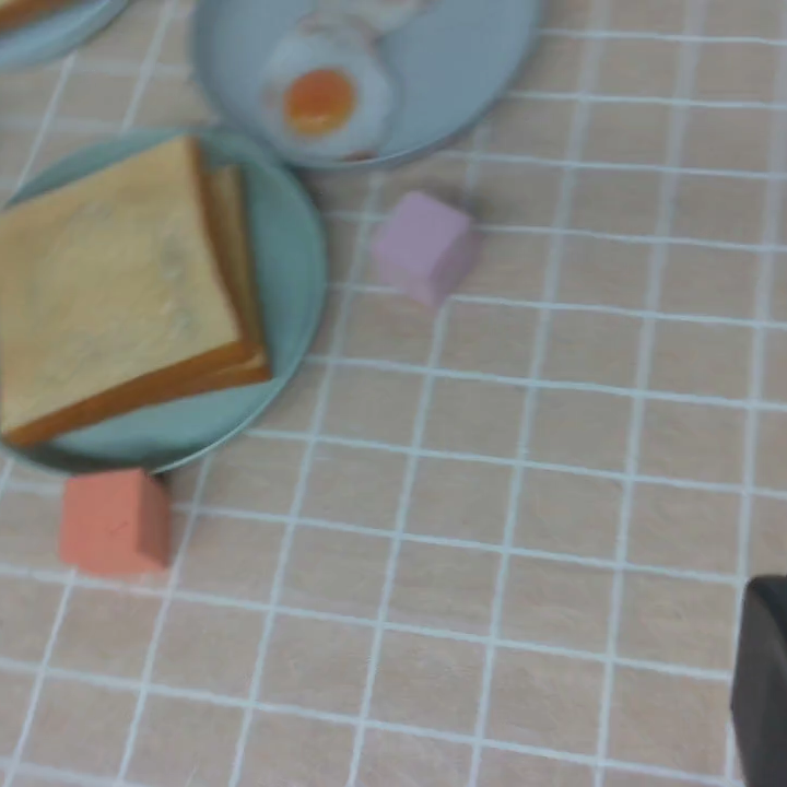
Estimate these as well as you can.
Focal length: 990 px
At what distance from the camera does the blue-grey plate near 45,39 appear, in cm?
56
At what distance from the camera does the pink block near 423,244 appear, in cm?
45
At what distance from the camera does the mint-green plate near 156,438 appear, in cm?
47
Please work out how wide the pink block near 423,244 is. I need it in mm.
45
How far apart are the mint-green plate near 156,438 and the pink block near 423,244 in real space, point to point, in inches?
6
